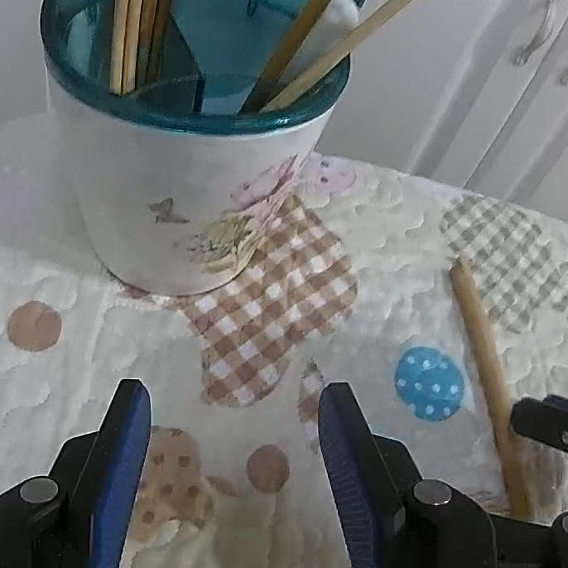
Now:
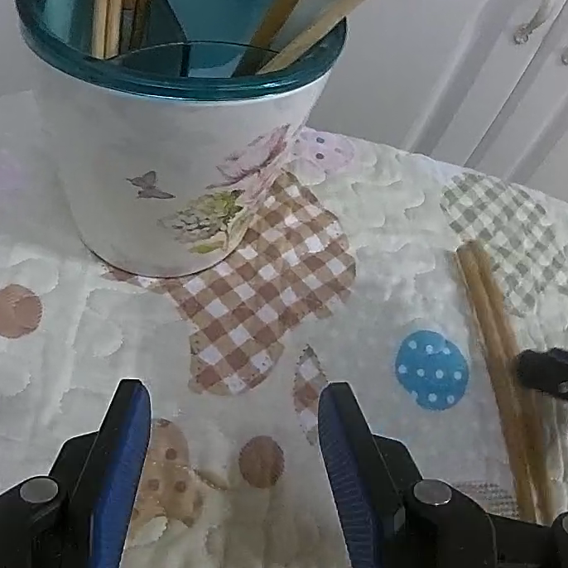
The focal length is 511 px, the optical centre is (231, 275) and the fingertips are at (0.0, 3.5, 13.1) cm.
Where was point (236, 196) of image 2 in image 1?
[246, 221]
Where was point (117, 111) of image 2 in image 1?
[136, 142]
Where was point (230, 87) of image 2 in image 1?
[243, 123]
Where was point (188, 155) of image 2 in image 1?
[203, 184]
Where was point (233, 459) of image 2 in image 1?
[242, 467]
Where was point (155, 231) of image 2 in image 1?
[170, 253]
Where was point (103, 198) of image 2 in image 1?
[121, 221]
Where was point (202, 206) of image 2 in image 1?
[215, 230]
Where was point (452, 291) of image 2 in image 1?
[449, 308]
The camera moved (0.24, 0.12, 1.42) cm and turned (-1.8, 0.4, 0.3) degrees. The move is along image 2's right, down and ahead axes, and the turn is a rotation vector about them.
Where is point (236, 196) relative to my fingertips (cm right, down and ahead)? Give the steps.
Match in image 1: (246, 221)
Lens distortion: small
Without the rotation = (246, 221) rotated by (1.8, -0.4, -0.3) degrees = (242, 205)
Parallax in y = 205 - 196 = 9 px, too small to triangulate
Depth by eye: about 19.2 cm
Right of the camera = (x - centre x) * depth / focal length = (236 - 231) * 19.2 / 511 = 0.2 cm
Down from the camera = (y - centre y) * depth / focal length = (196 - 275) * 19.2 / 511 = -3.0 cm
From the fingertips = (right, down, depth) - fingertips = (0.2, -3.0, 19.2) - (0.0, 3.5, 13.1) = (0.2, -6.5, 6.1) cm
Between the fingers? no
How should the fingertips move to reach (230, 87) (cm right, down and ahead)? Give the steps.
Match in image 1: (243, 123)
Lens distortion: too large to triangulate
Depth by eye: about 13.9 cm
Right of the camera: about 0.0 cm
Down from the camera: about -5.4 cm
From the fingertips = (right, down, depth) - fingertips = (0.0, -5.4, 13.9) - (0.0, 3.5, 13.1) = (0.0, -8.9, 0.8) cm
Between the fingers? no
